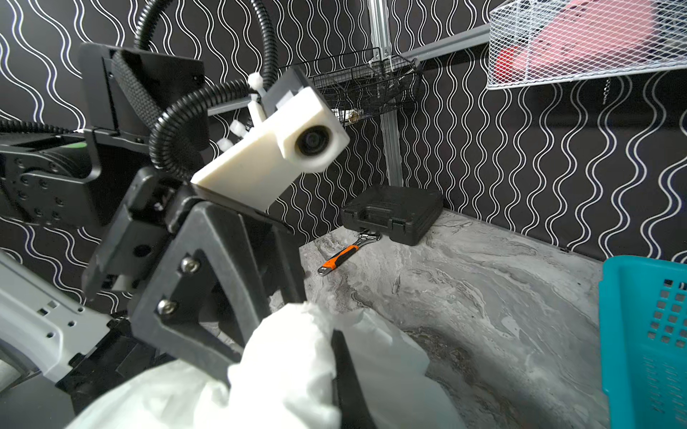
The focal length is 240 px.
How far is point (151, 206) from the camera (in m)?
0.117
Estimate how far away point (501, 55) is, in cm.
37.8
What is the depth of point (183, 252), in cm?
10.4
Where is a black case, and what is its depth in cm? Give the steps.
Location: (399, 212)
Edge pixels: (343, 210), (436, 219)
Size in the image = sqrt((436 - 343)^2 + (219 - 210)^2) = 93 px
True size ≈ 25.7 cm
Distance = focal length * true size / size in the image = 240 * 25.7 / 93 = 66.3 cm
